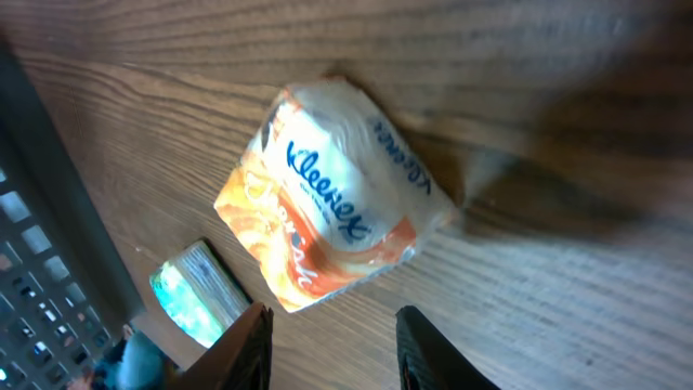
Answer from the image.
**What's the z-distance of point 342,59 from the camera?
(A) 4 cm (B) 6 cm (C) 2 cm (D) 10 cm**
(D)

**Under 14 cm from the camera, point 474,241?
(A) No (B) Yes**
(B)

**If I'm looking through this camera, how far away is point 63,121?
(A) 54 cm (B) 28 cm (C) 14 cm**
(B)

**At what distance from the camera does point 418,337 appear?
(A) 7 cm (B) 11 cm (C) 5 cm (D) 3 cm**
(A)

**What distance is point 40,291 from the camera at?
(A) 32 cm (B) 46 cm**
(A)

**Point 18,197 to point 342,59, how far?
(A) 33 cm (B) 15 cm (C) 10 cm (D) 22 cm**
(A)

